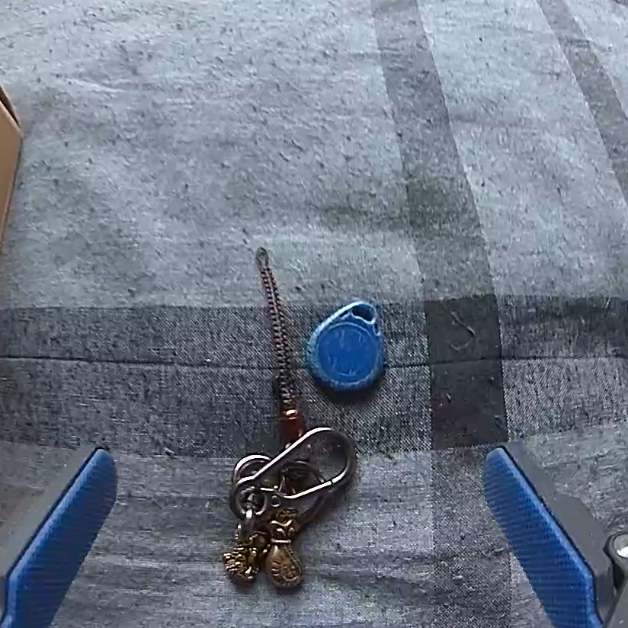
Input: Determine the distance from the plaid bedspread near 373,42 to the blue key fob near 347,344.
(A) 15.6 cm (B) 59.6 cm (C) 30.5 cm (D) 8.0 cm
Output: (A)
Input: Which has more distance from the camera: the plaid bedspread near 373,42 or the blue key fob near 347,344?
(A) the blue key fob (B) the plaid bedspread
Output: (B)
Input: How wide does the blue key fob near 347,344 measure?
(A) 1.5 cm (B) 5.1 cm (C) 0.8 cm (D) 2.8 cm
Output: (D)
